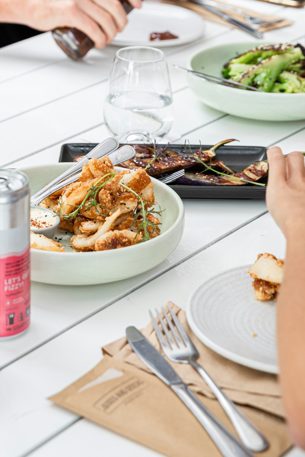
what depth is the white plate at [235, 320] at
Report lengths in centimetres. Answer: 89.0 centimetres
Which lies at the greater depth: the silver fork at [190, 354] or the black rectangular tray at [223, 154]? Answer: the black rectangular tray
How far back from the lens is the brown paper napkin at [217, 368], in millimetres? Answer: 832 millimetres
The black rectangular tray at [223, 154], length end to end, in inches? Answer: 12.2 inches
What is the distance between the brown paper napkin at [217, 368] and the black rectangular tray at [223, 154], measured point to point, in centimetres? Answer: 51.1 centimetres
